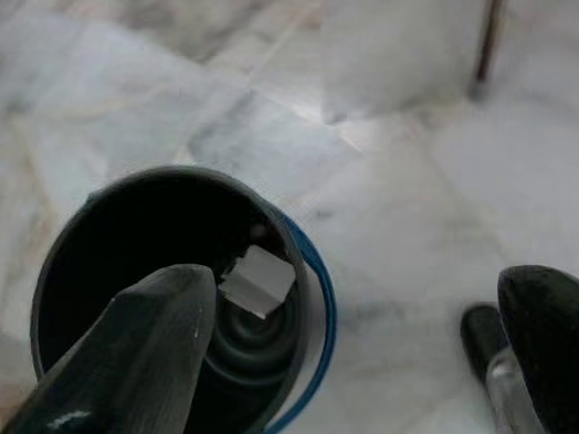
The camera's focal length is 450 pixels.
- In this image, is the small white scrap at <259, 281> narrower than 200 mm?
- Yes
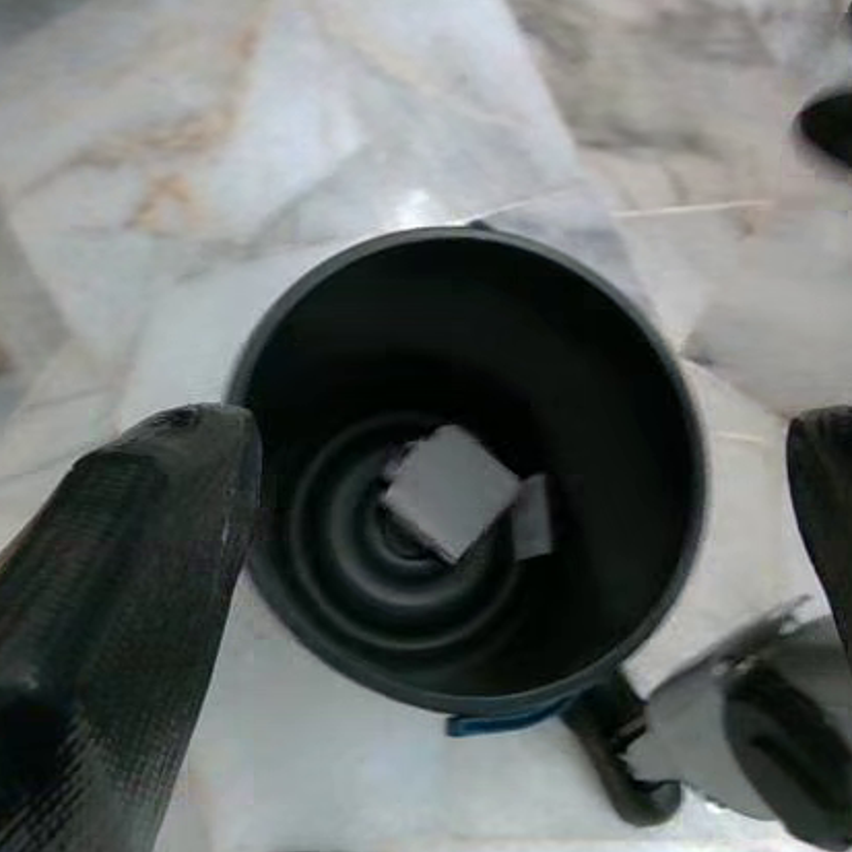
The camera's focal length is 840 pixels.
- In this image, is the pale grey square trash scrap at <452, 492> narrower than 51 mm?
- No
